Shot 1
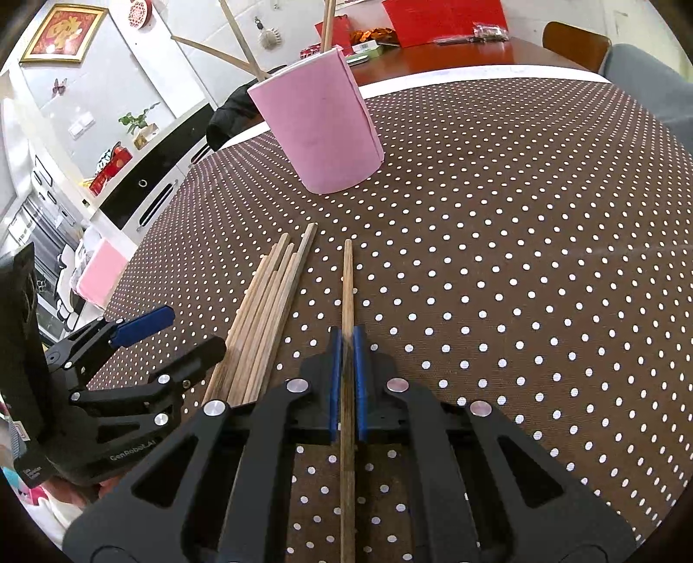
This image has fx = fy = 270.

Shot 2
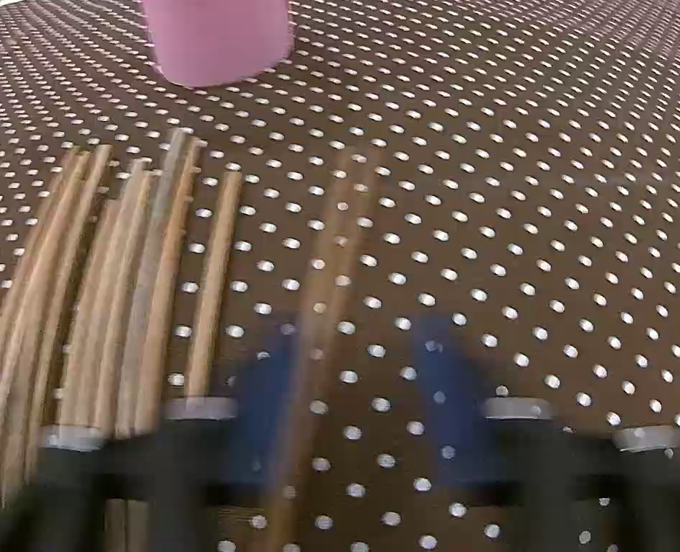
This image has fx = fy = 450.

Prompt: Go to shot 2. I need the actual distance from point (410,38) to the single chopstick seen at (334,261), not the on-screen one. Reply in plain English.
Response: My estimate is 157 mm.

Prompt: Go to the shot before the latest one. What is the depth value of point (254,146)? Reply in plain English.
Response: Depth: 401 mm.

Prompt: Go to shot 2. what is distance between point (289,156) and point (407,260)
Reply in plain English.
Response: Roughly 67 mm.

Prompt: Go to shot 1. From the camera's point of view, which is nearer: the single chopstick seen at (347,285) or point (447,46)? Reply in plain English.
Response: The single chopstick seen at (347,285) sits closer.

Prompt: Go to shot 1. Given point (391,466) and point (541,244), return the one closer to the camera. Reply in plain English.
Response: Point (391,466), it seems.

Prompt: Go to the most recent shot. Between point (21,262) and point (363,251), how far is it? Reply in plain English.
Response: ~139 mm

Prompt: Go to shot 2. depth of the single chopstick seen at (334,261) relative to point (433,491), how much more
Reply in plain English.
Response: by 41 mm

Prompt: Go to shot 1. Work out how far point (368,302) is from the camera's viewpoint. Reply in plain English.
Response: Somewhere near 141 mm.

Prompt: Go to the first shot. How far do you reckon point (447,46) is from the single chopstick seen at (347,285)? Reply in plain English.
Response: I'd say 767 mm.

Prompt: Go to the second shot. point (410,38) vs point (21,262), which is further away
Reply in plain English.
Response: Point (410,38) is further away.

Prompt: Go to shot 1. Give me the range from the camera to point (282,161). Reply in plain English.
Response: Point (282,161) sits about 305 mm away.

